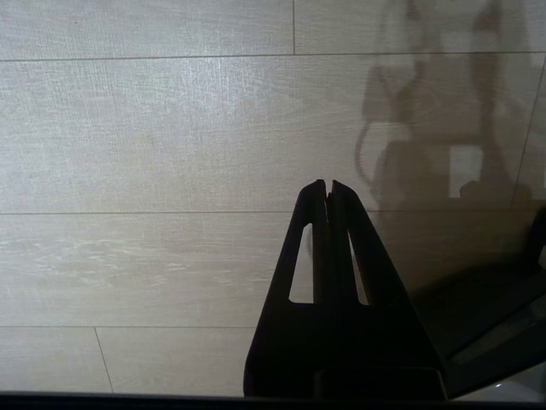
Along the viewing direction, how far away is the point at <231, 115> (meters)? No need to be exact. 0.45
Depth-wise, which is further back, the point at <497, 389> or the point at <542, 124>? point at <542, 124>
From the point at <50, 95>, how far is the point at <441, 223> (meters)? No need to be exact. 0.52
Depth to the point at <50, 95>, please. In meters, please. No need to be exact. 0.46
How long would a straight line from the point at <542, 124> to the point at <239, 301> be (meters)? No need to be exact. 0.47
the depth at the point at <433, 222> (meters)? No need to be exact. 0.49
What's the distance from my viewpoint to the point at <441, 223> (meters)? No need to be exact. 0.49
